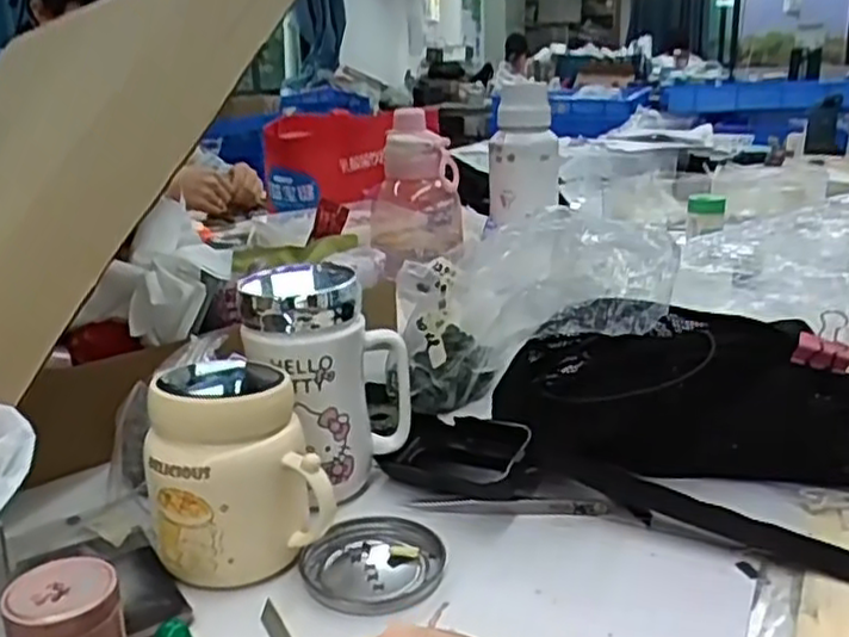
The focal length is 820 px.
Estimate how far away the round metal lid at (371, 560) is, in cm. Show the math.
Opposite edges: (297, 563), (446, 563)
Actual size ~ 8.3 cm
Size in the image = 446 - 297 = 149 px
Distance from the camera = focal length * actual size / size in the image = 820 * 8.3 / 149 = 45.7 cm
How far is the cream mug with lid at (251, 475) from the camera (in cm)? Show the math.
Opposite edges: (238, 359), (238, 587)
Actual size ~ 12.9 cm
Size in the image = 587 - 359 = 228 px
Distance from the camera = focal length * actual size / size in the image = 820 * 12.9 / 228 = 46.4 cm
